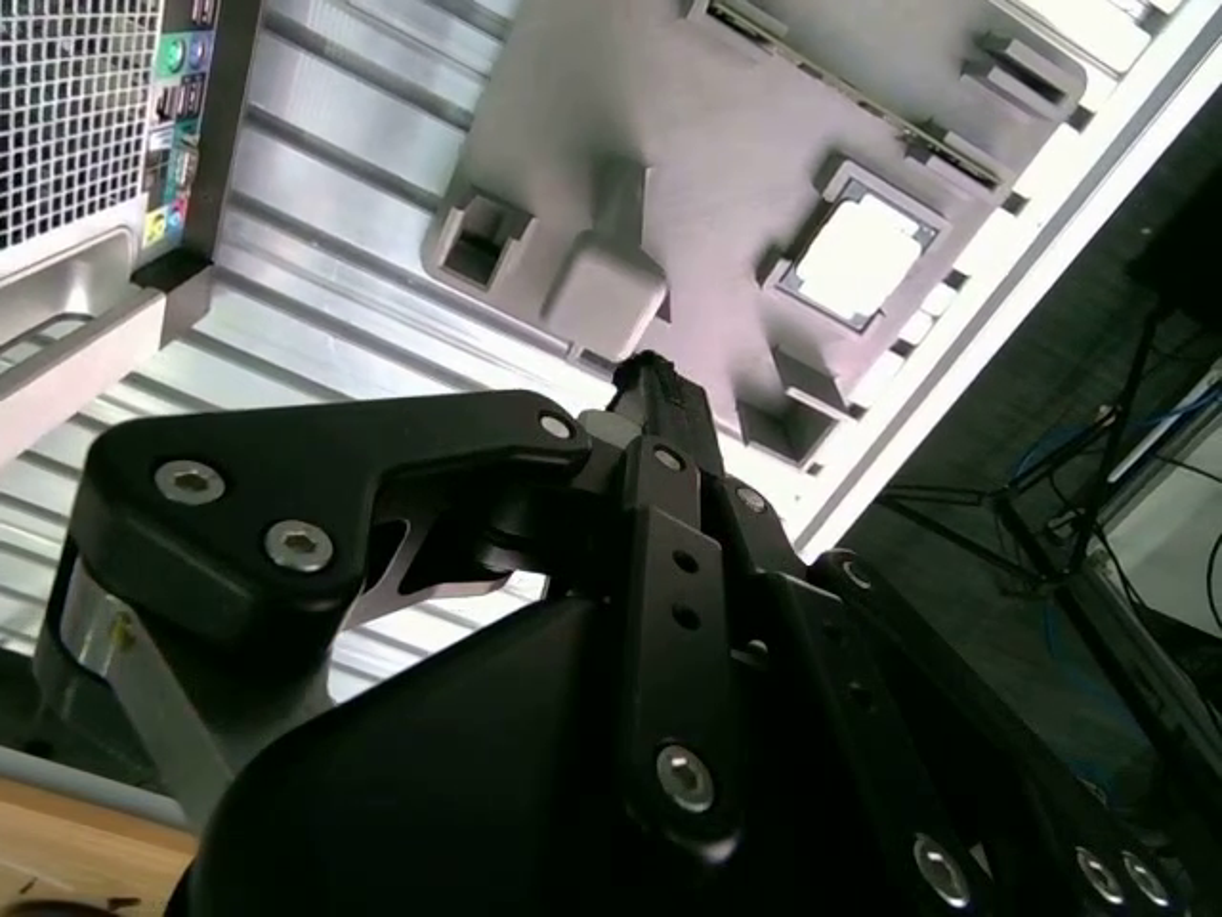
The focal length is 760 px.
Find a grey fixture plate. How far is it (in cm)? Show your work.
Location: (736, 138)
Opposite edges: (510, 36), (953, 263)
Size in the image = sqrt((953 - 510)^2 + (263 - 36)^2) = 498 px
Actual size: about 21.8 cm
Depth = focal length * actual size / size in the image = 760 * 21.8 / 498 = 33.3 cm
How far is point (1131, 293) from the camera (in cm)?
120.1
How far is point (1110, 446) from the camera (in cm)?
112.7
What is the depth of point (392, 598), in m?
0.103
